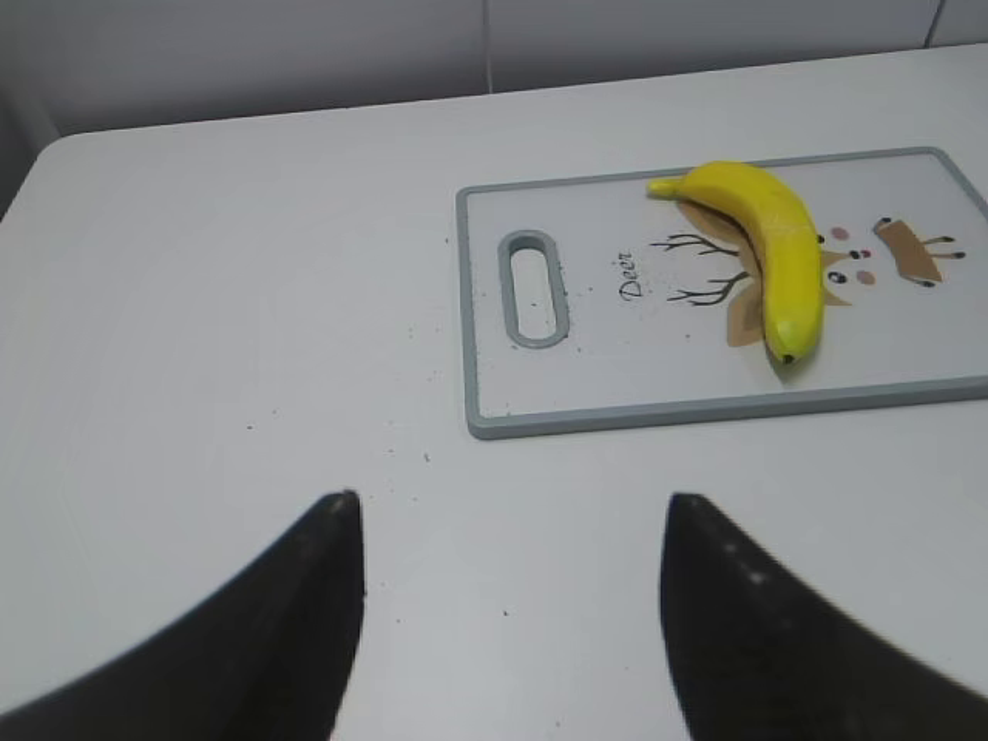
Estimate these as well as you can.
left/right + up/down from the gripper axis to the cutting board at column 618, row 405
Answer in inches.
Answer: 2.6 right / 4.3 down
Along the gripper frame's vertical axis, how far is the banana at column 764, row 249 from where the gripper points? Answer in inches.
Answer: 1.5 down
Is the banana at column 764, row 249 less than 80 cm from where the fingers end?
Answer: yes
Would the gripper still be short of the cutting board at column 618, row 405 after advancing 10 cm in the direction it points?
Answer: yes
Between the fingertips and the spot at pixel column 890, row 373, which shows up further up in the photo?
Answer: the spot at pixel column 890, row 373
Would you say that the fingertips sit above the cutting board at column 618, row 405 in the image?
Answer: no
